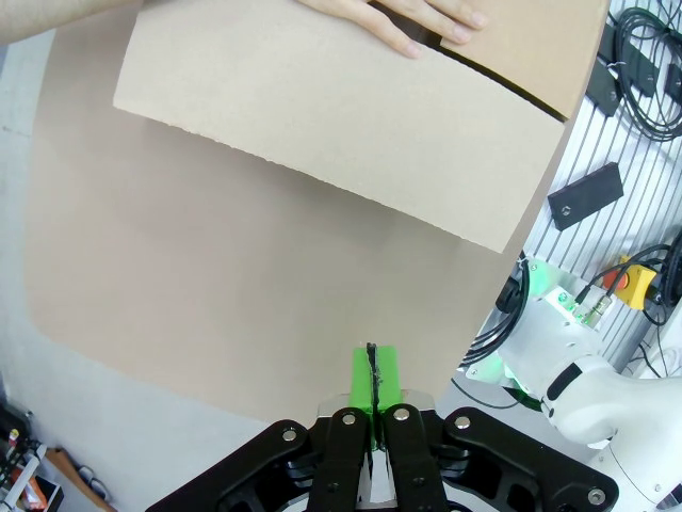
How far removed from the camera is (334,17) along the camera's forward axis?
225 mm

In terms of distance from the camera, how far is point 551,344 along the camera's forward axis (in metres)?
0.494

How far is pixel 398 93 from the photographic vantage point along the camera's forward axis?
0.802ft

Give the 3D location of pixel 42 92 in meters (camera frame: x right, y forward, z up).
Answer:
(-0.344, 0.327, 0.194)

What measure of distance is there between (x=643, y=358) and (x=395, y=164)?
74.6 cm

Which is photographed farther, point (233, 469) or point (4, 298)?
point (4, 298)

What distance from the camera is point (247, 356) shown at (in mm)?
452

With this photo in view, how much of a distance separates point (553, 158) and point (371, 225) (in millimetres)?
219

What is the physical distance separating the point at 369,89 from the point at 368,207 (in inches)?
6.31

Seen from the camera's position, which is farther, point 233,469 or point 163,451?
point 163,451

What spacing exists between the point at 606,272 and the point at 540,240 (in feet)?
0.450

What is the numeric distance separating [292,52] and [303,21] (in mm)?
23

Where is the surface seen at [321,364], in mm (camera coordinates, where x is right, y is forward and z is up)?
(-18, 457, -128)

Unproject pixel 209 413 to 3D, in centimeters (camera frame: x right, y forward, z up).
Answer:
(-55.5, 154.1, -67.6)

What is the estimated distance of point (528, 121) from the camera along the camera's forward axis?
25.2cm

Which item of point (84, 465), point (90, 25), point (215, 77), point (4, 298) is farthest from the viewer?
point (84, 465)

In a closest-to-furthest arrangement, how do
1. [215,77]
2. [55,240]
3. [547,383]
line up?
[215,77], [55,240], [547,383]

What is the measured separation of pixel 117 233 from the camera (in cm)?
39.2

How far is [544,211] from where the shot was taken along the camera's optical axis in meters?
0.548

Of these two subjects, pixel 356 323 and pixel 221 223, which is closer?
pixel 221 223

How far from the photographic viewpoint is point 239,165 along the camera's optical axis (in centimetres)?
37.1

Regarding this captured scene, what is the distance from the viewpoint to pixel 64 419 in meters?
1.623

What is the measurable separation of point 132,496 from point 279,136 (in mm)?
2551
